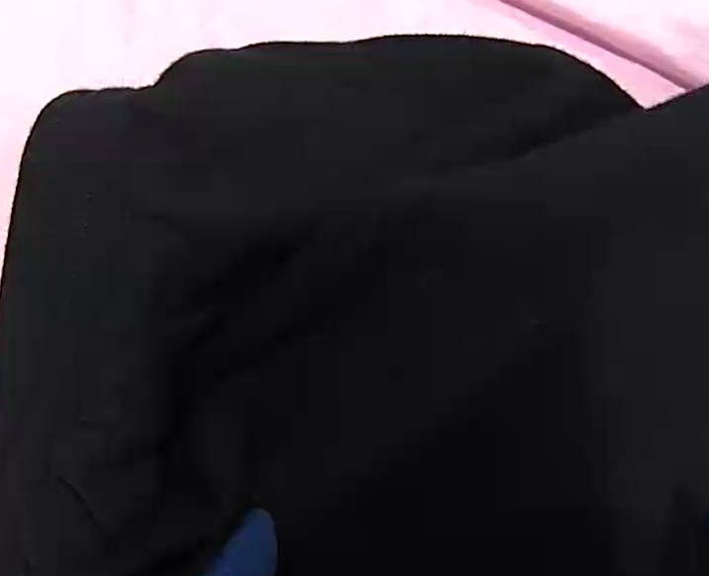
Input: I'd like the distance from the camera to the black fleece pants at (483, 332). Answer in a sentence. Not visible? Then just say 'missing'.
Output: The black fleece pants at (483, 332) have a depth from the camera of 11.1 cm.
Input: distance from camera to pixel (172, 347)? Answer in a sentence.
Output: The camera's distance to pixel (172, 347) comes out to 12.0 cm.
